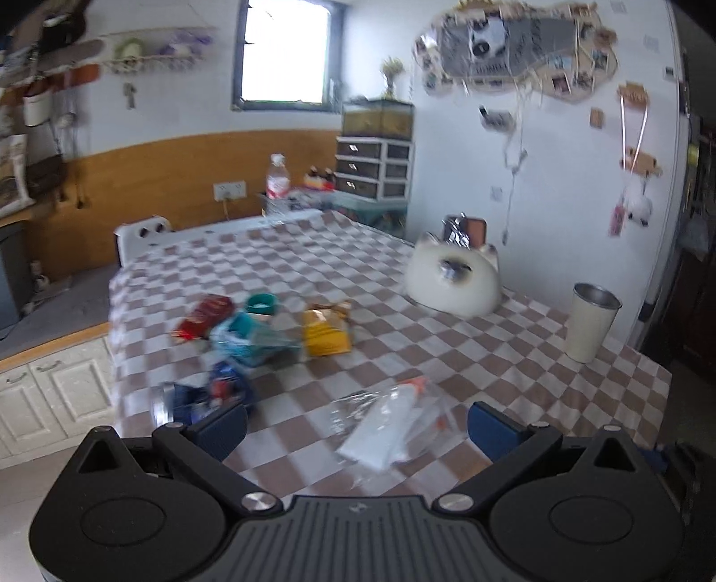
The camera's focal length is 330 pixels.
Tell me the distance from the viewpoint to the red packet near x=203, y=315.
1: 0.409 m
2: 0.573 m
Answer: 1
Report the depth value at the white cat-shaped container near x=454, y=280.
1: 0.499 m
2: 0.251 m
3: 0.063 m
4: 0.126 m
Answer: 1
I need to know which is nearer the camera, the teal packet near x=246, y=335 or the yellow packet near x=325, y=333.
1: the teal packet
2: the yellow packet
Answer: 1
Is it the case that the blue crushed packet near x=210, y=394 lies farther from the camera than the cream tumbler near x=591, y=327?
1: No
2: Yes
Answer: 1
